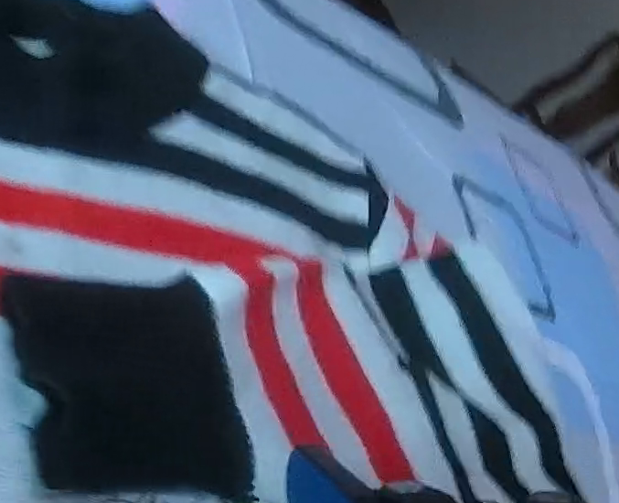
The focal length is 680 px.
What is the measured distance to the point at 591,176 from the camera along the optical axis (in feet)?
2.757

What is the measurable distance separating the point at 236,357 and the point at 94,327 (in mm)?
54

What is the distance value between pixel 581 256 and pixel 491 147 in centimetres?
13.6

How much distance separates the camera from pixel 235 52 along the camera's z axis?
0.367 meters

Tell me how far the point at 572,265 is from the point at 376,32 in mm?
266

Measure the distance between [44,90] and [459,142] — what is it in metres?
0.376

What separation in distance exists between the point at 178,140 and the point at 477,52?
2.797m

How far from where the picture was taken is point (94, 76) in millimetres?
264

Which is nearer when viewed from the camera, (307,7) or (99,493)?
(99,493)

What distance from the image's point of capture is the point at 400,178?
42.2 cm

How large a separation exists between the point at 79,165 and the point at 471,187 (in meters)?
0.340

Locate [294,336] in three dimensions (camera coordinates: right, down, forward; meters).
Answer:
(-0.005, 0.032, 0.258)

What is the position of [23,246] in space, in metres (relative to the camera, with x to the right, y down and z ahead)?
(-0.088, -0.002, 0.197)

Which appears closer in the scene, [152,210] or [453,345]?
[152,210]

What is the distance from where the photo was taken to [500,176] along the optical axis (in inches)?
22.40

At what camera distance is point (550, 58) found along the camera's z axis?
2.545 m

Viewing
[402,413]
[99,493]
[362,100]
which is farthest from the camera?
[362,100]

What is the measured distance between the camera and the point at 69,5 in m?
0.282

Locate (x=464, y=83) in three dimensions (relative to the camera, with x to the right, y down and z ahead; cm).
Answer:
(16.2, -16.8, 66.6)

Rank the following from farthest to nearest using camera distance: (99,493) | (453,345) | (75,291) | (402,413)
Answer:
(453,345), (402,413), (75,291), (99,493)

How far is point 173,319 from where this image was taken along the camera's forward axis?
222 millimetres

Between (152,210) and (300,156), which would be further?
(300,156)

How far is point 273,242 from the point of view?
28.2 cm
